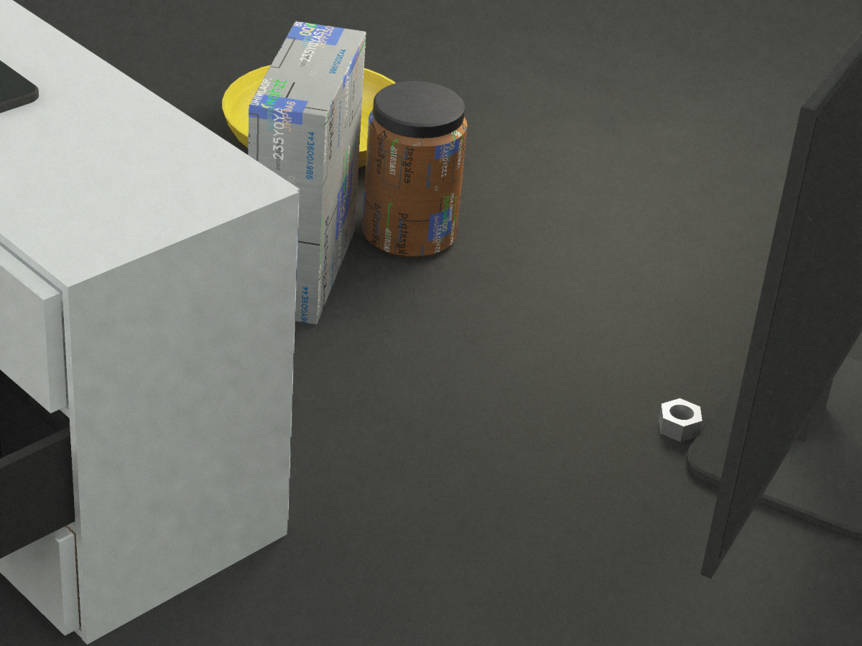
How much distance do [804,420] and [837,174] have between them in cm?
27.5

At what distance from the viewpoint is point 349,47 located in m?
1.58

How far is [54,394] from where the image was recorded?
3.774 ft

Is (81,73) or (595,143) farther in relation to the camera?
(595,143)

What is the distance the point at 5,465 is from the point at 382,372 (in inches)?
18.24

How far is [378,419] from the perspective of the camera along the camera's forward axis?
4.932ft

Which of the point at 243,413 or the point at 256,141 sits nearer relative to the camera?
the point at 243,413

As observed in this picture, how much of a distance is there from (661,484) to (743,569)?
108mm

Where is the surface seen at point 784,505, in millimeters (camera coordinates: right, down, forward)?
(277, 144, 1439)

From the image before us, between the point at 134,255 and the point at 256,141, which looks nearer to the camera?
the point at 134,255

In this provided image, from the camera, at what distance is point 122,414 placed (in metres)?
1.19

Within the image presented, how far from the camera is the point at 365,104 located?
1888mm

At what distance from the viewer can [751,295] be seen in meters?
1.69

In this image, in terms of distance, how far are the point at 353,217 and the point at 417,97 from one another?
0.439 ft

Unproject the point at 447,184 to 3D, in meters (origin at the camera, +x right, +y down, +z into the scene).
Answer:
(0.015, -0.125, 1.661)

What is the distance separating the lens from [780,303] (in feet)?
3.76

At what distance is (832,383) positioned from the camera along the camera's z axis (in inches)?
61.86

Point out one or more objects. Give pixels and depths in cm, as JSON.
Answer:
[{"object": "nut", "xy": [680, 420], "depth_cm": 150.3}]
